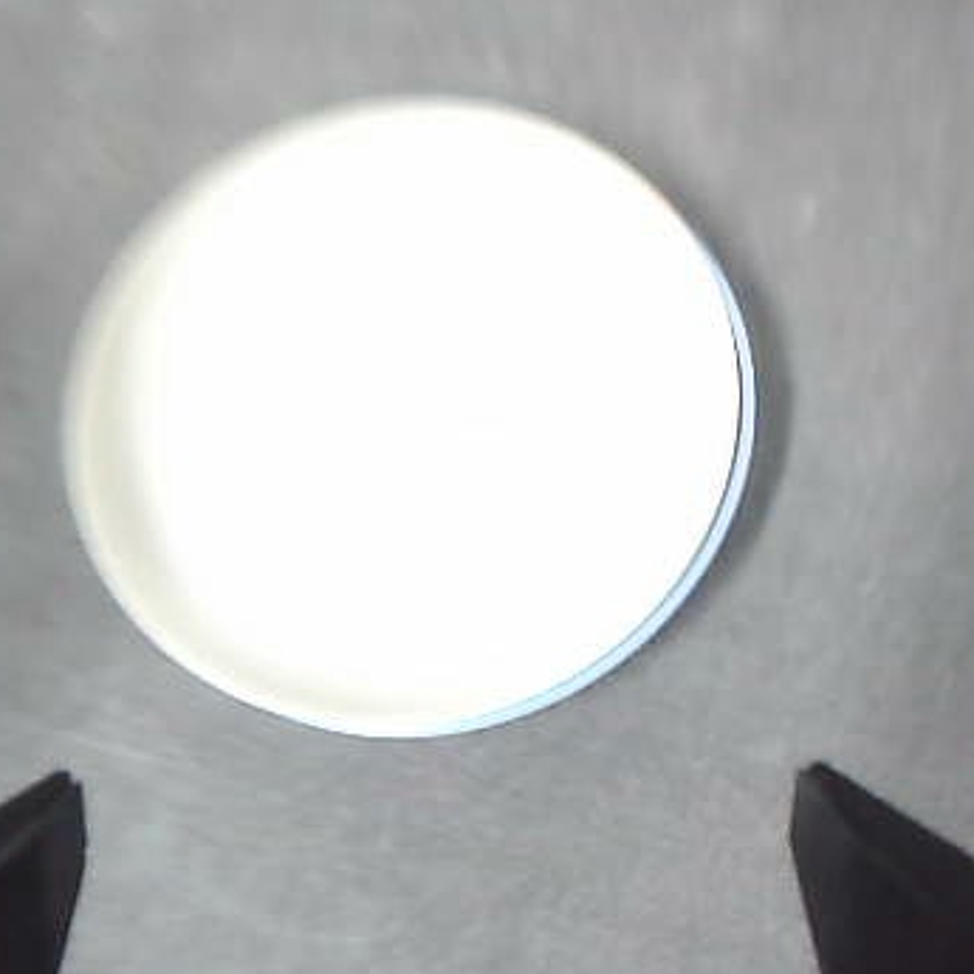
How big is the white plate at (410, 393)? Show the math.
Actual size ≈ 20.7 cm
Edges: (172, 654), (645, 181)
Size in the image = sqrt((645 - 172)^2 + (654 - 181)^2) = 669 px
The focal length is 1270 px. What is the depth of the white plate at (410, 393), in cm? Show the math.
Distance = focal length * actual size / size in the image = 1270 * 20.7 / 669 = 39.3 cm
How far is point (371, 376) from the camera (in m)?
0.417
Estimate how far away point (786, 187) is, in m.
0.416
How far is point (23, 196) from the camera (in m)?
0.485
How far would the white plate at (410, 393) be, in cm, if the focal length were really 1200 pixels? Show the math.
Distance = focal length * actual size / size in the image = 1200 * 20.7 / 669 = 37.1 cm
